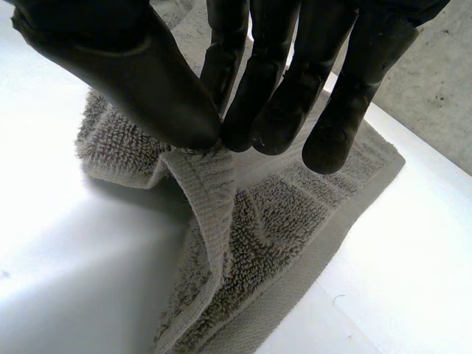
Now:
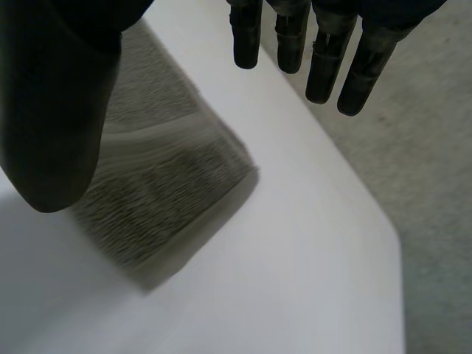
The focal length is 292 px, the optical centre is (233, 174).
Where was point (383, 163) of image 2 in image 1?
out of view
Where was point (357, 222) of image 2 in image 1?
out of view
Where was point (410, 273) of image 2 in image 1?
out of view
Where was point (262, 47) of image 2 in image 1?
[379, 107]
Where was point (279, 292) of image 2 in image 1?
out of view
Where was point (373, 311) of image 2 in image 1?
out of view
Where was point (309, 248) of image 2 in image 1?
out of view
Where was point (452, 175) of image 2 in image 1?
out of view
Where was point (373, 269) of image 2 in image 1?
out of view
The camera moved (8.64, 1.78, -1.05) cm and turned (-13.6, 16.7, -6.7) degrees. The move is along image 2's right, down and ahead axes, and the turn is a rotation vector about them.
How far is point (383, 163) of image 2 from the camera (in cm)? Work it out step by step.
In image 1: out of view, so can't triangulate
Depth ≈ 61.5 cm
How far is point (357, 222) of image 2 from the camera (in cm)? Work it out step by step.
In image 1: out of view, so can't triangulate
Depth ≈ 49.4 cm
